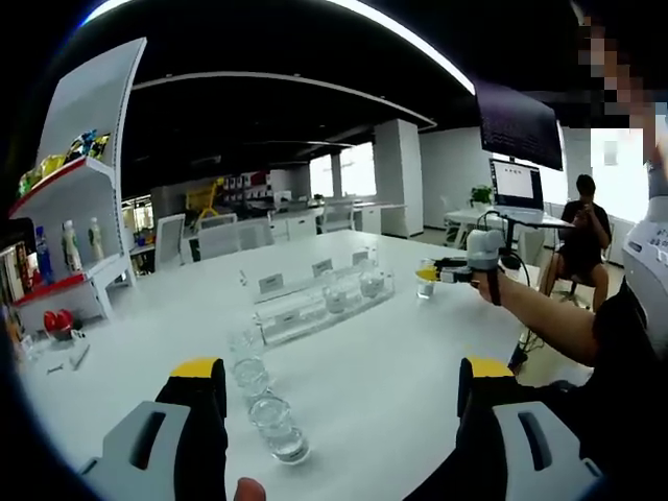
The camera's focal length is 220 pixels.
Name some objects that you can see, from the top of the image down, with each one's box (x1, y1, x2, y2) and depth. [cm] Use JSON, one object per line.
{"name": "laptop", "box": [490, 159, 546, 222], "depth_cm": 77.1}
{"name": "green potted plant", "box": [470, 185, 492, 212], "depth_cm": 245.9}
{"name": "white office chair", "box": [440, 196, 467, 246], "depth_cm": 244.0}
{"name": "white office chair", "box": [319, 201, 355, 233], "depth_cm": 303.2}
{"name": "white office chair", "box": [195, 213, 237, 232], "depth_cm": 197.4}
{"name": "white office chair", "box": [154, 214, 185, 272], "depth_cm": 118.1}
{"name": "white office chair", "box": [235, 218, 275, 250], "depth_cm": 121.3}
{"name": "white office chair", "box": [197, 223, 241, 261], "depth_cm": 111.4}
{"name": "clear glass jar", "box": [416, 259, 435, 300], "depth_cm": 50.3}
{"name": "clear glass jar", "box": [233, 357, 269, 407], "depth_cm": 19.5}
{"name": "clear glass jar", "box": [249, 397, 309, 464], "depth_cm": 14.5}

